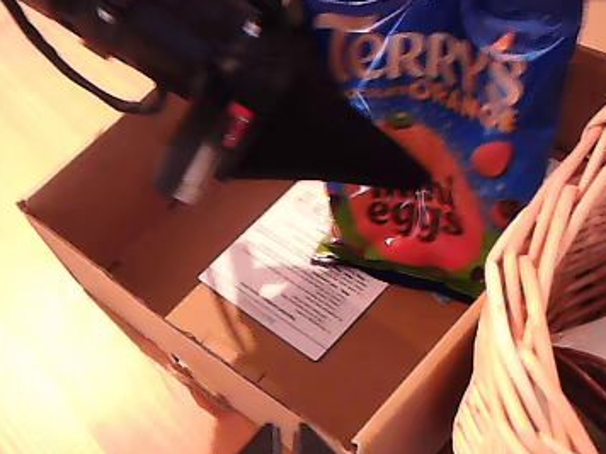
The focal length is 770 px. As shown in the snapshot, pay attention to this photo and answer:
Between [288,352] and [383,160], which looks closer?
[383,160]

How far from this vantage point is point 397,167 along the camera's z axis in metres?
0.29

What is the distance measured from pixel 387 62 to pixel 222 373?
126 millimetres

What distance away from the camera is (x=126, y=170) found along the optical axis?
15.00 inches

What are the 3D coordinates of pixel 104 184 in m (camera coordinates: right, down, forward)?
(-0.097, -0.021, 0.375)

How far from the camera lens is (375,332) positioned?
0.34 m

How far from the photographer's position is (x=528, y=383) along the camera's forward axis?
0.19 meters

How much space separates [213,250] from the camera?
1.274ft

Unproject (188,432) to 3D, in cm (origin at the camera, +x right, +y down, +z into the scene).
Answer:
(-5.0, 9.0, 32.9)

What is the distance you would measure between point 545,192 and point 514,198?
2.25 inches

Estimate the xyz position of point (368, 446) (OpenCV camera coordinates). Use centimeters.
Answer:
(1.9, 6.5, 22.5)

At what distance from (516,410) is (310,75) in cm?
13.7

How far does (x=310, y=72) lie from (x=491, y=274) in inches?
3.93

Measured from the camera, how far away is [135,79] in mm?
485

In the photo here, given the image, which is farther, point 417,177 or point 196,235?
point 196,235

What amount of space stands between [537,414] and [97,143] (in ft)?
0.82

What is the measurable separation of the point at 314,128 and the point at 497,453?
0.445 feet

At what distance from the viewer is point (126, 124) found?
14.56 inches

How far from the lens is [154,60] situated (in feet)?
0.82

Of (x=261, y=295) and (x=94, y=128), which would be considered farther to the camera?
(x=94, y=128)

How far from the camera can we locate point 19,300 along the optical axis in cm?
39.3

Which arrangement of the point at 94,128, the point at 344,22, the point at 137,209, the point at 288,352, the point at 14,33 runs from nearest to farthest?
the point at 344,22, the point at 288,352, the point at 137,209, the point at 94,128, the point at 14,33

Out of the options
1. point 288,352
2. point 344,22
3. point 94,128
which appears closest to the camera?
point 344,22
